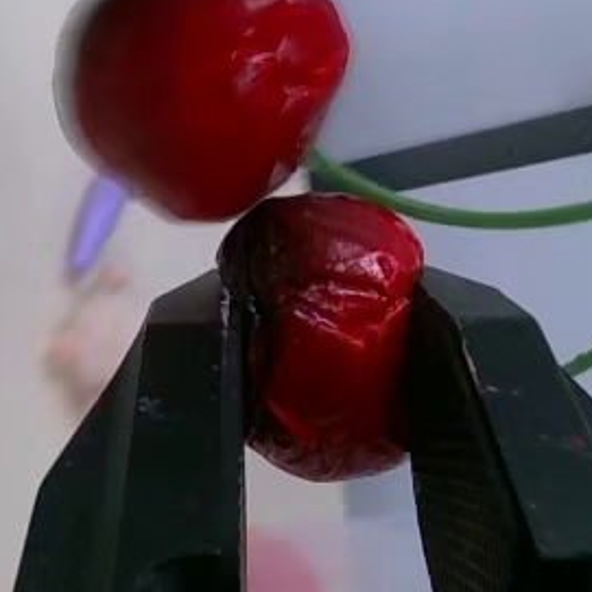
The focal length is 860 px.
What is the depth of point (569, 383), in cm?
7.2
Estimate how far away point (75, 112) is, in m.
0.090
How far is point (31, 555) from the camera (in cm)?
6.2
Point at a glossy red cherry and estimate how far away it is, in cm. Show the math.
Location: (202, 55)
Opposite edges: (82, 3), (312, 139)
Apparent size = sqrt((312 - 82)**2 + (139 - 3)**2) = 267 px
Actual size ~ 2.7 cm
Distance = focal length * actual size / apparent size = 860 * 2.7 / 267 = 8.7 cm
